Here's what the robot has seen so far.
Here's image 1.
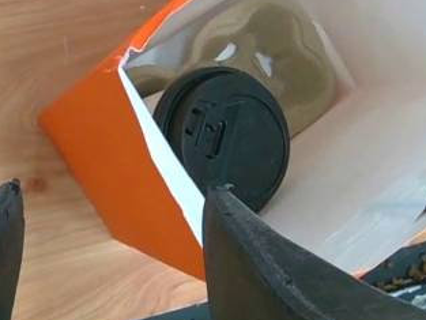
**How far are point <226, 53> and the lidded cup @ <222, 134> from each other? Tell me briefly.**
My estimate is 13.2 cm.

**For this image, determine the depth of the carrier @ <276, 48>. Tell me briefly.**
About 45.6 cm from the camera.

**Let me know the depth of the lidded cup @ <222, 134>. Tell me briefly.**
Roughly 32.9 cm from the viewpoint.

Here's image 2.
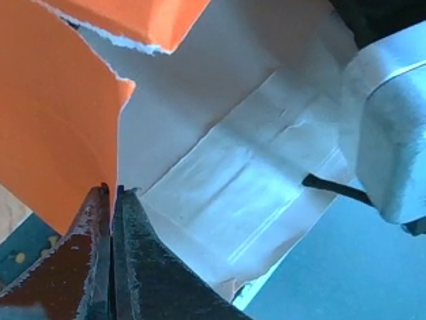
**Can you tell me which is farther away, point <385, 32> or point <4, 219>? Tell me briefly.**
Point <4, 219> is further away.

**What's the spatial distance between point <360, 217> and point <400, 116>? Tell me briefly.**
~40.3 cm

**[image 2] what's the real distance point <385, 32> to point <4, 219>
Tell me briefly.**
My estimate is 23.7 cm.

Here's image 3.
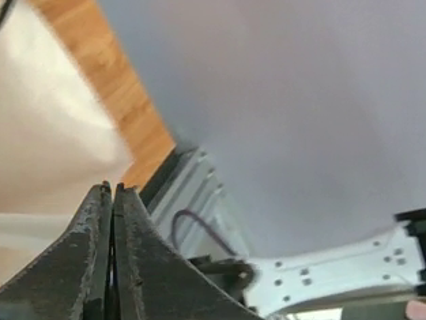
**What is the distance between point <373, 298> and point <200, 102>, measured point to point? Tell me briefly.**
Somewhere around 38.2 cm.

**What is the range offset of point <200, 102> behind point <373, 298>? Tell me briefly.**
Estimated 25.0 cm.

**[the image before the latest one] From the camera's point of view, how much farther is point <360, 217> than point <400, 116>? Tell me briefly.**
My estimate is 39.1 cm.

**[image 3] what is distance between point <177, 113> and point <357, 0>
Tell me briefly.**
Estimated: 31.0 cm.

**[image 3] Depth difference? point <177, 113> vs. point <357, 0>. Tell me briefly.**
The gap is 16.9 cm.

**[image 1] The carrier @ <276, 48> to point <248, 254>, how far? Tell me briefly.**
Estimated: 37.0 cm.

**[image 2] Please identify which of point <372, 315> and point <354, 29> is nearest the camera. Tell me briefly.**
Point <354, 29> is nearer the lens.

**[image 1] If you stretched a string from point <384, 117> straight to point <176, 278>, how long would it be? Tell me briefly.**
approx 19.9 cm

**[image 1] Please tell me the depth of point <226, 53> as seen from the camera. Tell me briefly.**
It's roughly 44.5 cm from the lens.

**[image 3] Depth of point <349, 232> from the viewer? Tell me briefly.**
I'd say 91.9 cm.

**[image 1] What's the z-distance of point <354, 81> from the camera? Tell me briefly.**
Close to 45.7 cm.

